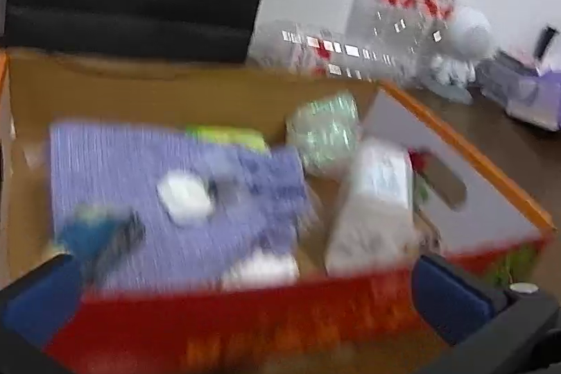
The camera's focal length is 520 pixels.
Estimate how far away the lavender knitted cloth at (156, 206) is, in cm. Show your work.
True size: about 13.8 cm
Edge pixels: (51, 206), (309, 206)
Size in the image = 309 - 51 = 258 px
Depth = focal length * true size / size in the image = 520 * 13.8 / 258 = 27.8 cm
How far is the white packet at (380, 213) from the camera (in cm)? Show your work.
True size: about 4.5 cm
Edge pixels: (342, 203), (414, 223)
Size in the image = sqrt((414 - 342)^2 + (223 - 203)^2) = 75 px
Depth = focal length * true size / size in the image = 520 * 4.5 / 75 = 31.2 cm
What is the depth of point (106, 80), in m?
0.373
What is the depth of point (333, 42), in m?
0.615
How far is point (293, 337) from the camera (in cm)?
23.6
